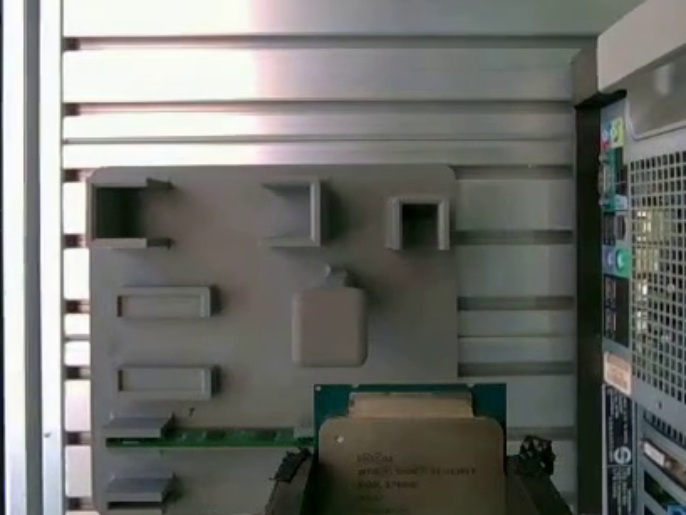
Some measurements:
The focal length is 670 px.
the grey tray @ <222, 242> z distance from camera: 16 inches
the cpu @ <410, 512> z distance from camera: 6 inches
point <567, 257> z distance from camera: 16 inches
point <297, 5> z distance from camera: 16 inches
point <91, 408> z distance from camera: 16 inches
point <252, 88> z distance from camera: 16 inches
